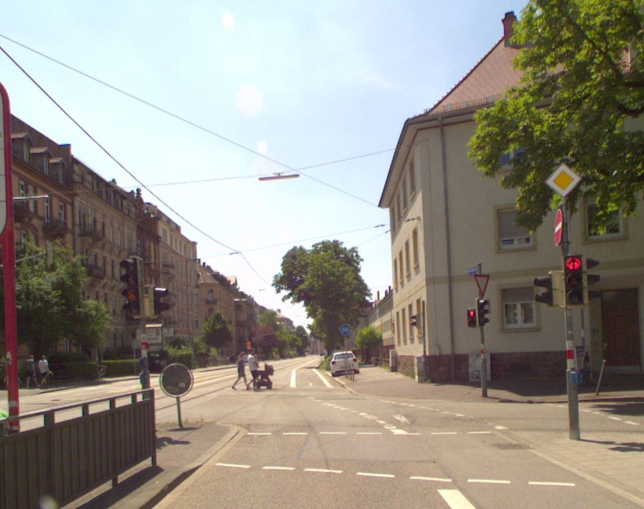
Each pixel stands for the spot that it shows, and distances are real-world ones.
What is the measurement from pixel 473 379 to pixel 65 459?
62.4ft

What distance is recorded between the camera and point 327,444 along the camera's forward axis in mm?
9501

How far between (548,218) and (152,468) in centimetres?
1875

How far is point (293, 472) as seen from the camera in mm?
7265

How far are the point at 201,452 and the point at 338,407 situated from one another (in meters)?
7.41

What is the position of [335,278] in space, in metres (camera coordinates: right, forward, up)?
(1.16, 52.84, -2.32)

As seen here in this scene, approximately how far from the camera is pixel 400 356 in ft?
106

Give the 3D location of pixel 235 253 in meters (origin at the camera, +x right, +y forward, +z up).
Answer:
(-3.64, 24.70, -0.05)

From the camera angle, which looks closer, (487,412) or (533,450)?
(533,450)

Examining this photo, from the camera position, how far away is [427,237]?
2371 cm

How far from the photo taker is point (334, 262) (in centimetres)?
5348

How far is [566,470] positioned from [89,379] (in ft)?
127

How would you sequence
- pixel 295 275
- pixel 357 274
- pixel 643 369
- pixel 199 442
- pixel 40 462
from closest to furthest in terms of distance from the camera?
1. pixel 40 462
2. pixel 199 442
3. pixel 643 369
4. pixel 295 275
5. pixel 357 274

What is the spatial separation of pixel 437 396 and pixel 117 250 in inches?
1995

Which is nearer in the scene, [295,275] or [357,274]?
[295,275]

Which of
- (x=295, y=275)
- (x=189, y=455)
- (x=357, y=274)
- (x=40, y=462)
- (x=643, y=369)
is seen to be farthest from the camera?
(x=357, y=274)

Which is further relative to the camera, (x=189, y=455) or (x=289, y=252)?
(x=289, y=252)

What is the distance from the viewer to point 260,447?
367 inches

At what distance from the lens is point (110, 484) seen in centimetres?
603

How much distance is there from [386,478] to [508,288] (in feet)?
55.1

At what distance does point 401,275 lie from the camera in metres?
31.6

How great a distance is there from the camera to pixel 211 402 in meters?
18.0

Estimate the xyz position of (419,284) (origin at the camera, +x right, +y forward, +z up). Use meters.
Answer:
(4.08, 24.67, -1.33)
